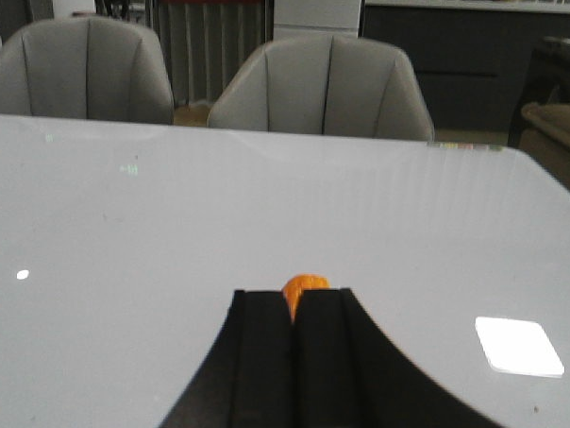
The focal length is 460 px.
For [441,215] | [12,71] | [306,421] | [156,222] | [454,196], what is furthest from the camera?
[12,71]

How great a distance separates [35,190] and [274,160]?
1.151 ft

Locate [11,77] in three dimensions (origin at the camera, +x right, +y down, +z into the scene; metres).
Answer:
(-0.660, -0.331, 1.124)

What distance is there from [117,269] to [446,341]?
0.311m

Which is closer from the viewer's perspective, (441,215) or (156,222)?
(156,222)

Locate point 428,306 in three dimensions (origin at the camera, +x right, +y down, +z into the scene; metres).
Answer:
(0.131, 0.084, 0.428)

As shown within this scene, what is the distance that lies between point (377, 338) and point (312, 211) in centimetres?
51.2

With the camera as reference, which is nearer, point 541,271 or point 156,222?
point 541,271

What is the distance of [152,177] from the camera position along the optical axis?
685 mm

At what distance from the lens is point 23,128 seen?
2.857ft

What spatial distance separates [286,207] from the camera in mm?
609

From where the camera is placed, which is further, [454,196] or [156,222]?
[454,196]

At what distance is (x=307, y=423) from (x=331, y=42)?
1063 mm

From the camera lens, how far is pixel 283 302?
0.105m

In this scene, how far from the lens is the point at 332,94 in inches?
41.09

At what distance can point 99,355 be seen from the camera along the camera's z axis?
0.358 metres

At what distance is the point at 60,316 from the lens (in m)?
0.398

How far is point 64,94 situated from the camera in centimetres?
118.6

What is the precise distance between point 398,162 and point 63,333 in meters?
0.567

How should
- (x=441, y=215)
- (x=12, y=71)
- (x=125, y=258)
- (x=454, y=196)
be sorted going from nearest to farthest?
(x=125, y=258)
(x=441, y=215)
(x=454, y=196)
(x=12, y=71)

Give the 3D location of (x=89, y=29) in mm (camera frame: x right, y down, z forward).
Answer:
(-498, -468, 1178)

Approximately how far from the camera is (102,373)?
0.343m
